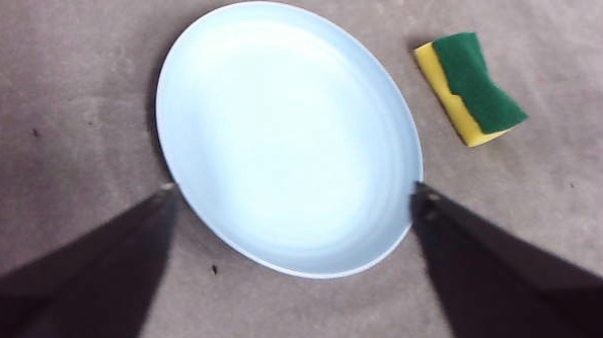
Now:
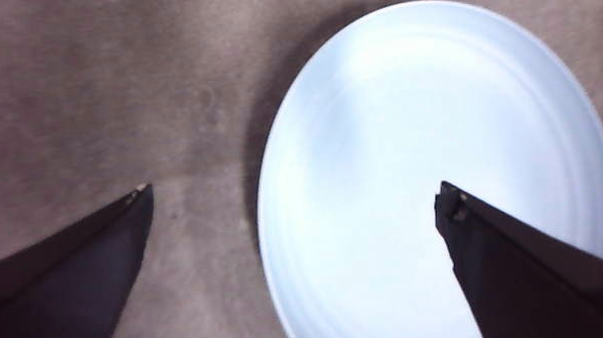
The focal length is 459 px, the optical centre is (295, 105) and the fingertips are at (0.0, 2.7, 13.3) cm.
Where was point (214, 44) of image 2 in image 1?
[126, 19]
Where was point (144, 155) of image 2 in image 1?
[69, 79]
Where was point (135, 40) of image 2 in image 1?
[67, 10]
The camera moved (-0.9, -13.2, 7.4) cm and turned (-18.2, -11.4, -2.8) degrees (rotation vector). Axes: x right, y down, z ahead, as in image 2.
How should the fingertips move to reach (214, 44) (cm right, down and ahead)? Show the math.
Match in image 1: (126, 19)
Lens distortion: small
Corrected for the turn = (126, 19) rotated by (18.2, 11.4, 2.8) degrees = (219, -145)
Parallax in y = -145 - 44 = -189 px
Pixels from centre = -145 - 105 = -250 px
Depth = (focal length × move down - pixels from centre × move ahead) / parallax = (459 × (-13.2) - (-250) × 7.4) / (-189) = (-6058.8 - (-1850)) / (-189) = -4208.8 / (-189) = 22.3 cm
Right of the camera = (x - centre x) × depth / focal length = (214 - 295) × 22.3 / 459 = -3.9 cm
Down from the camera = (y - centre y) × depth / focal length = (44 - 105) × 22.3 / 459 = -3.0 cm
Offset = (right, down, depth) - fingertips = (-3.9, -3.0, 22.3) - (0.0, 2.7, 13.3) = (-3.9, -5.7, 9.0) cm
Between the fingers? no
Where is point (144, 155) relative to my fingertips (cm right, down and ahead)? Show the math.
Match in image 1: (69, 79)
Lens distortion: small
Corrected for the turn = (69, 79) rotated by (18.2, 11.4, 2.8) degrees = (167, -77)
Parallax in y = -77 - 155 = -232 px
Pixels from centre = -77 - 105 = -182 px
Depth = (focal length × move down - pixels from centre × move ahead) / parallax = (459 × (-13.2) - (-182) × 7.4) / (-232) = (-6058.8 - (-1346.8)) / (-232) = -4712 / (-232) = 20.3 cm
Right of the camera = (x - centre x) × depth / focal length = (144 - 295) × 20.3 / 459 = -6.7 cm
Down from the camera = (y - centre y) × depth / focal length = (155 - 105) × 20.3 / 459 = 2.2 cm
Offset = (right, down, depth) - fingertips = (-6.7, 2.2, 20.3) - (0.0, 2.7, 13.3) = (-6.7, -0.5, 7.0) cm
Between the fingers? no
